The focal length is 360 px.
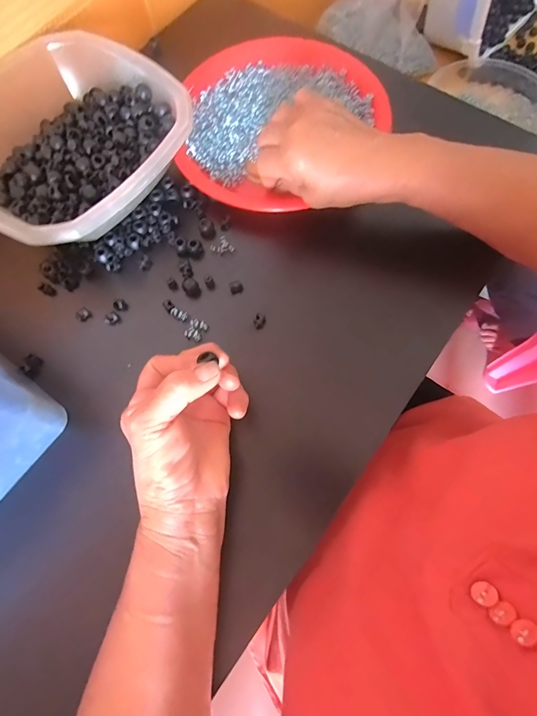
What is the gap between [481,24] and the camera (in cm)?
61.9

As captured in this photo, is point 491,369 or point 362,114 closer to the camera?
point 362,114

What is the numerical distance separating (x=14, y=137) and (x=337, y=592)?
514 mm

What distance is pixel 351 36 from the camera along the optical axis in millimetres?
637

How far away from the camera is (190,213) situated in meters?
0.377

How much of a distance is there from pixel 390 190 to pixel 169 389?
241 mm

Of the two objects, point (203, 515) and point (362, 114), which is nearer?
point (203, 515)

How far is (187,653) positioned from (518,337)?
108.9 cm

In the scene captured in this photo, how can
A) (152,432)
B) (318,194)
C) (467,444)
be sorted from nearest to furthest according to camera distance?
1. (152,432)
2. (467,444)
3. (318,194)

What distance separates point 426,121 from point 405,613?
1.648ft

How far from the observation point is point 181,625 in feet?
0.725

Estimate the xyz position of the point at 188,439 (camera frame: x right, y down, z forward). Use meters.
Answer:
(-0.054, 0.056, 0.246)

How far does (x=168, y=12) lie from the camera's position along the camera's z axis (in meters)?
0.458

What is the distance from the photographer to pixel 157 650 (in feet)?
0.695

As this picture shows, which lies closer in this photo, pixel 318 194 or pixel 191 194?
pixel 318 194

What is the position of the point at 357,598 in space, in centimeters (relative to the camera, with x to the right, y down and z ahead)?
(5.7, 15.3, 23.0)

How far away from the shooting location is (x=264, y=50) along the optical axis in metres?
0.421

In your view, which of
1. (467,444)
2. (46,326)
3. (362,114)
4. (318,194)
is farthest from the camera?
(362,114)

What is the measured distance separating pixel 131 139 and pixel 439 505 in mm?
412

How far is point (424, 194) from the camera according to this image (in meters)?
0.300

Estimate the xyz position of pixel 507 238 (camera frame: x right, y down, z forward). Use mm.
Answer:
(206, -103, 312)

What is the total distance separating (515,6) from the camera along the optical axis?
68.0cm

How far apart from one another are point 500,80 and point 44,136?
78.3cm
